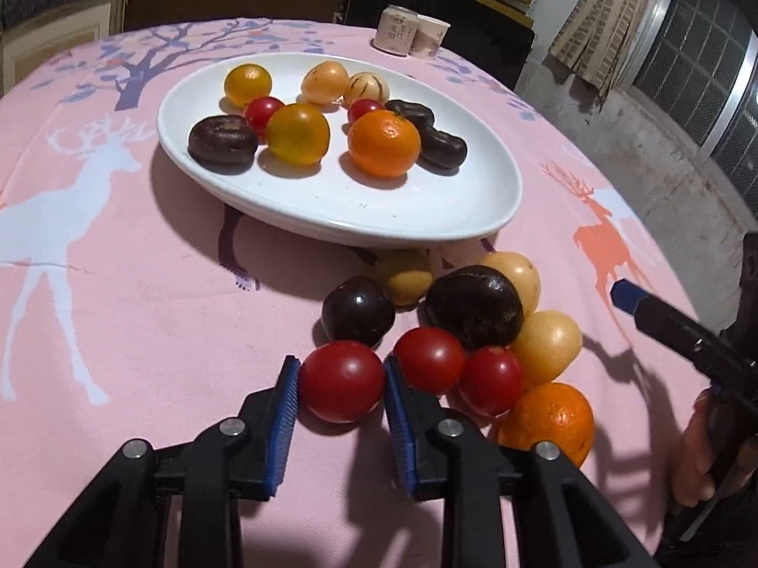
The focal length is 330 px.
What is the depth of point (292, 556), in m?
0.085
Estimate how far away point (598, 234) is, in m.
0.267
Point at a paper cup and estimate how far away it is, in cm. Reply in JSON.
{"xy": [432, 29], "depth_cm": 42.6}
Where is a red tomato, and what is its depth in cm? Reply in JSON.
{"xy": [341, 378], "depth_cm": 10.5}
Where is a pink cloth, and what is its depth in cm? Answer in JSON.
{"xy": [100, 323], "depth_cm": 11.4}
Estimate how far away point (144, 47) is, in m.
0.306
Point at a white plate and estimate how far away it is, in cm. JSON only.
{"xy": [335, 204], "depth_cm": 17.5}
